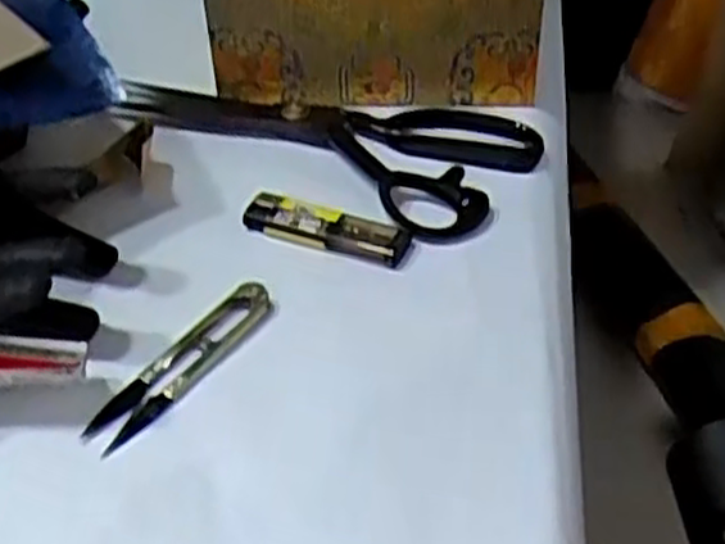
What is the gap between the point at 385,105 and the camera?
582 mm

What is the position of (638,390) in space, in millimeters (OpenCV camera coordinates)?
(367, 158, 1324)

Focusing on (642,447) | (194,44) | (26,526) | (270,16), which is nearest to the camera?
(26,526)

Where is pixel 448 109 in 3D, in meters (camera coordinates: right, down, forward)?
(0.049, -0.093, 0.572)

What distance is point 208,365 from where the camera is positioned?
42.6 centimetres

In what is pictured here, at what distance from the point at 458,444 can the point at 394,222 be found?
0.124 metres

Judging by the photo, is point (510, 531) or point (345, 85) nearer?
point (510, 531)

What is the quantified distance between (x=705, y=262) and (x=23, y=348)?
1243mm

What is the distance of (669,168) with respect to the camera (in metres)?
1.589

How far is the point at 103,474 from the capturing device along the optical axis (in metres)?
0.386

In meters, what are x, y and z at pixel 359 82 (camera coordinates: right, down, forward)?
(-0.001, -0.107, 0.568)

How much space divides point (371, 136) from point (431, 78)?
0.177 feet

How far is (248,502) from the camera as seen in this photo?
38.3 cm

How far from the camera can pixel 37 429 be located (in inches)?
15.91

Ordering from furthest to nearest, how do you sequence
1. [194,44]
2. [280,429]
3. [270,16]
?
[194,44], [270,16], [280,429]

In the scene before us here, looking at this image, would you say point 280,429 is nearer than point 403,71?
Yes

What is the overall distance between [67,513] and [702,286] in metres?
1.207

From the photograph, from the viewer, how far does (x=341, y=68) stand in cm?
55.8

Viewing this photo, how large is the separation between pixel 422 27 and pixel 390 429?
0.252m

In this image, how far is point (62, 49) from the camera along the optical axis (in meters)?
0.482

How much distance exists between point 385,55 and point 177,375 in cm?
22.7

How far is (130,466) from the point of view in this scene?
387 millimetres

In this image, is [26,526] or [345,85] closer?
[26,526]
